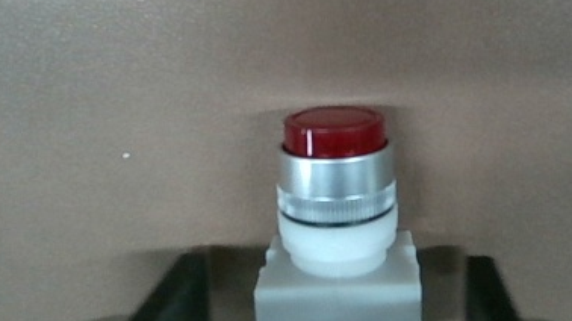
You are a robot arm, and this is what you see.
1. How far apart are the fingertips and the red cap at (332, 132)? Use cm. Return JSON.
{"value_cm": 6.2}
